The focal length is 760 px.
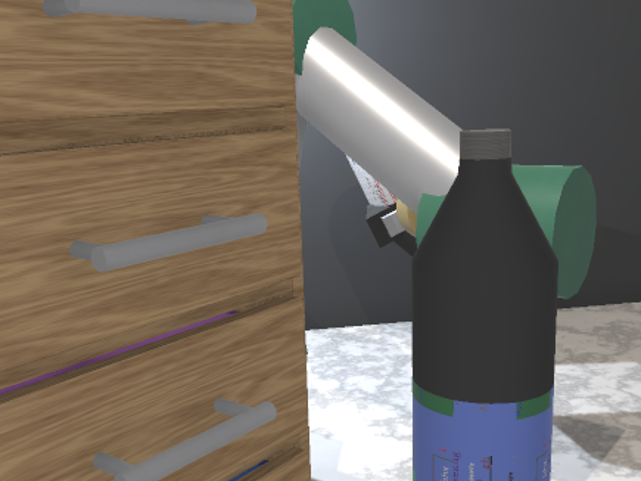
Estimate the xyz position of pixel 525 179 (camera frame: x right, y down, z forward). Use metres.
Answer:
(0.153, -0.045, 0.579)

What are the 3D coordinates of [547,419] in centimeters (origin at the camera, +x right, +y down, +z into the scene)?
(13.9, 11.0, 46.8)

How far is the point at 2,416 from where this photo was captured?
32.2cm

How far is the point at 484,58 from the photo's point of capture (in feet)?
3.62

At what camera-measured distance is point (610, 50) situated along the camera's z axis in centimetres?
113.6

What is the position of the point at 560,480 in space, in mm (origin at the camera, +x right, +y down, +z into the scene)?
(210, 210, 667)

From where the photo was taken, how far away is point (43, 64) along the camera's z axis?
0.33m

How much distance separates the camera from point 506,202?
448 millimetres

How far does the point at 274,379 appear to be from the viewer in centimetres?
47.1

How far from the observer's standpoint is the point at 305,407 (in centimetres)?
49.9

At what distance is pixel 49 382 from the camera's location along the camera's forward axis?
0.35 m

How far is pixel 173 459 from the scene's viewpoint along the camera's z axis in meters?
0.36
